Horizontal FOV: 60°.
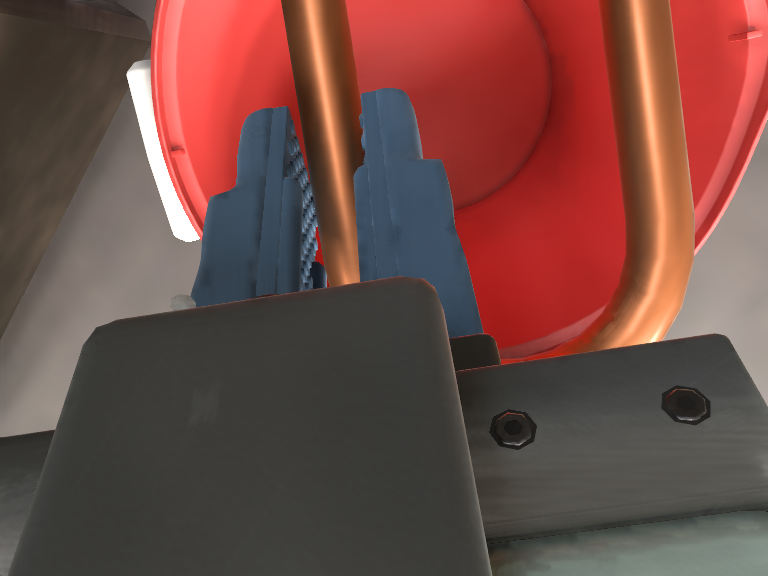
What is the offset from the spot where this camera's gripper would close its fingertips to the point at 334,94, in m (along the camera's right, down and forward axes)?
(0.000, -0.012, -0.005)

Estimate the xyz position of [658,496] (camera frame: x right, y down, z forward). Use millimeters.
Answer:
(26, 19, 62)

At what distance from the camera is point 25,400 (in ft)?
2.10

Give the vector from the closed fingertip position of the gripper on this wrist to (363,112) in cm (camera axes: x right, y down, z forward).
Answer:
(0.7, -0.5, -1.7)

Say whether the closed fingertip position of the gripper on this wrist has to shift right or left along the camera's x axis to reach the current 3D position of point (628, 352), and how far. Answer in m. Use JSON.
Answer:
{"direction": "right", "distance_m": 0.038}

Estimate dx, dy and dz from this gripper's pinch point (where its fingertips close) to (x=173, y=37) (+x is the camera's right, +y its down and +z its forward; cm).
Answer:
(-8.6, -8.4, 15.3)

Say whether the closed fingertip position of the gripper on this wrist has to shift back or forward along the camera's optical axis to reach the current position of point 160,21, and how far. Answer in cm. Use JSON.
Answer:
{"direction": "forward", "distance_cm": 14.5}

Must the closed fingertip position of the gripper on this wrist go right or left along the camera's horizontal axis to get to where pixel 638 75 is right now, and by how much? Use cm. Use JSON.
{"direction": "right", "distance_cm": 6.7}

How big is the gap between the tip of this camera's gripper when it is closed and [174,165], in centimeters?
19.0

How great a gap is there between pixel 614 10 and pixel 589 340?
0.243ft

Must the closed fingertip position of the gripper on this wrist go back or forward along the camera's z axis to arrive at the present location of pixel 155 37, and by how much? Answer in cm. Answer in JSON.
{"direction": "forward", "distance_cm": 14.1}

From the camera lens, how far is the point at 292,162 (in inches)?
5.33

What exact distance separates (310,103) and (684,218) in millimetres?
88

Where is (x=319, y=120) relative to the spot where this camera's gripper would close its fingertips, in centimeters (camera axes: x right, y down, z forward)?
(-0.4, -0.6, -0.4)

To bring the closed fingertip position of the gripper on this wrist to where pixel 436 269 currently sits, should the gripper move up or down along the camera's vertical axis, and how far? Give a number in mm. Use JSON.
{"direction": "down", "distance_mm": 29}

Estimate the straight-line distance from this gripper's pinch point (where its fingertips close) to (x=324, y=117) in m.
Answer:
0.009

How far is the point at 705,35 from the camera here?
33.0 cm

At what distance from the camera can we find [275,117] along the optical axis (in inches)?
5.59

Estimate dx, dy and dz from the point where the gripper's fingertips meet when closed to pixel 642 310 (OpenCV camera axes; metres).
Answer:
(0.069, 0.037, -0.003)
